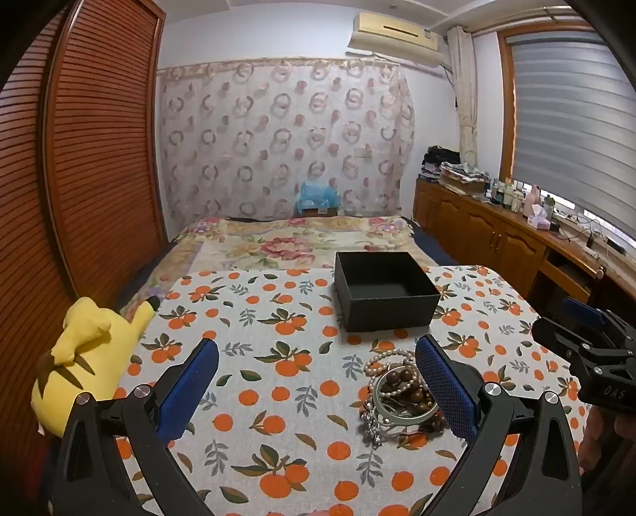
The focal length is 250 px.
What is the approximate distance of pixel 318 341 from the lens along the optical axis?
30.5 centimetres

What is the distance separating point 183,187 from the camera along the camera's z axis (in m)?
1.906

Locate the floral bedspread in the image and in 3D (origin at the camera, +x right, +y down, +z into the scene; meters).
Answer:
(294, 242), at (-0.124, -0.147, 1.284)

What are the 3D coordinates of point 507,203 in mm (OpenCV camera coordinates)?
(1450, -512, 1399)

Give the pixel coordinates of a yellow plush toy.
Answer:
(83, 361)

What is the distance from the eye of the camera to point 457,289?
40.8cm

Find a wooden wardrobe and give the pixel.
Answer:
(80, 158)

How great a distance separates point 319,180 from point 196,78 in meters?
1.517

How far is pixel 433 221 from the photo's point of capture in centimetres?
202.7

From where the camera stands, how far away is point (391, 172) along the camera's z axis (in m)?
2.093

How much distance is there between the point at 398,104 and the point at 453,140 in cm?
70.3

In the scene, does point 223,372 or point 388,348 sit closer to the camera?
point 223,372

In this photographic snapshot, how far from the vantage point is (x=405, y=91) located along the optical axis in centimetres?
171.8

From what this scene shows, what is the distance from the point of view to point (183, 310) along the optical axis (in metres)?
0.340

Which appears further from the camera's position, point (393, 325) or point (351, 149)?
point (351, 149)

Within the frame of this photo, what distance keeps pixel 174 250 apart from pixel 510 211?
6.969 feet

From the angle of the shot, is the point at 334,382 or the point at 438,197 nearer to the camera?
the point at 334,382

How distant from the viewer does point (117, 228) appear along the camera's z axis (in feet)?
2.433

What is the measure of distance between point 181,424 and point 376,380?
0.231 meters

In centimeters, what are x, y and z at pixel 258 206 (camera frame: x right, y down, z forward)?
(-53.8, -57.3, 212.8)
